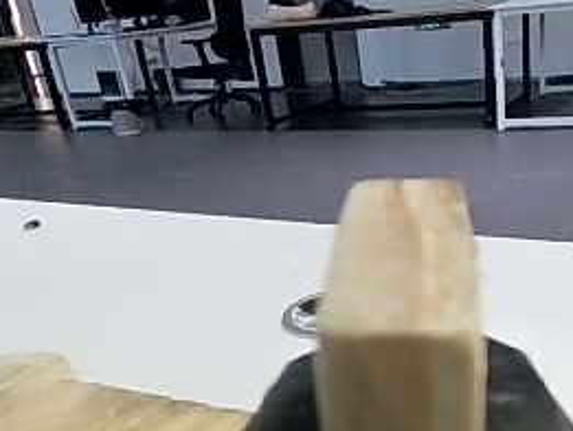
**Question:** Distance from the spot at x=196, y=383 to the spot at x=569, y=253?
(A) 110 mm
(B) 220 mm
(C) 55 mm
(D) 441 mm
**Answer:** B

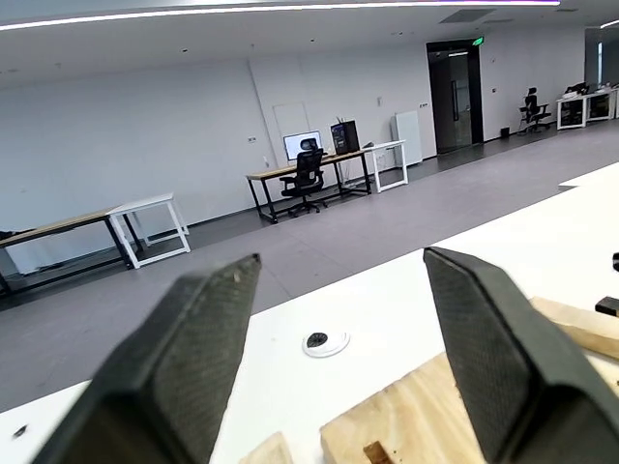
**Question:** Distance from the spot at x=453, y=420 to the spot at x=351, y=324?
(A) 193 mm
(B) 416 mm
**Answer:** A

